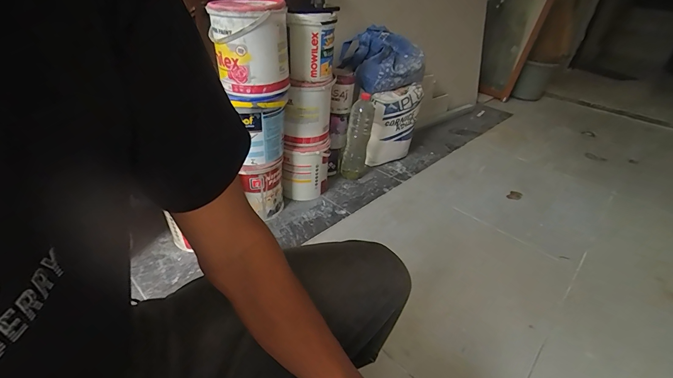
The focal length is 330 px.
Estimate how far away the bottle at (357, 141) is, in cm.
119.9
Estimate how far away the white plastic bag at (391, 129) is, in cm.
130.7
